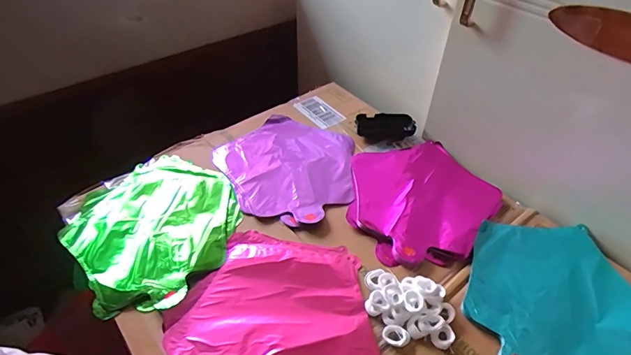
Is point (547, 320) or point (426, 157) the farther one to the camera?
point (426, 157)

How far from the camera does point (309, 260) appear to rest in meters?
0.55

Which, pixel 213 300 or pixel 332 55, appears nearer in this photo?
pixel 213 300

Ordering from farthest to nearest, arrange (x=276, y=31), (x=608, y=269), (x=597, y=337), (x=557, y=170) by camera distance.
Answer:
1. (x=276, y=31)
2. (x=557, y=170)
3. (x=608, y=269)
4. (x=597, y=337)

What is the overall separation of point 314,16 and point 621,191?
855mm

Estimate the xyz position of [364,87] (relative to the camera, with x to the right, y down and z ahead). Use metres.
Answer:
(0.158, -0.294, 1.290)

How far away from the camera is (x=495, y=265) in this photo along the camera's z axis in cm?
54.9

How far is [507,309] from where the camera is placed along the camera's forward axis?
503mm

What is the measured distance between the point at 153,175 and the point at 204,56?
1.674 feet

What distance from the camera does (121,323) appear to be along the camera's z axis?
19.59 inches

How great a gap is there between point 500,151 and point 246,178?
0.42 m

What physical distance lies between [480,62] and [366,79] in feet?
2.23

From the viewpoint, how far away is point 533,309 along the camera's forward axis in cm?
50.4

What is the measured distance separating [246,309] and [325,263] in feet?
0.39

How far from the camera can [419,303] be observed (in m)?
0.48

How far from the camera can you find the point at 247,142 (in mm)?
739

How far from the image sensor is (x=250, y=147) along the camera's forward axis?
0.73 metres

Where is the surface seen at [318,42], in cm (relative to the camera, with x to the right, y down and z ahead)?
(0.9, -39.8, 116.7)

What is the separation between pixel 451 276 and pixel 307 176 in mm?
273

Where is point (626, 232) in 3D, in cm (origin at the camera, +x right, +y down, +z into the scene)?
(45.2, 8.0, 57.6)

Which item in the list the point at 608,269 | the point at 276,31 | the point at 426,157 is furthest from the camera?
the point at 276,31

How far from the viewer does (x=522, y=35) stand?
22.43 inches

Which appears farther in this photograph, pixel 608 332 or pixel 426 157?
pixel 426 157
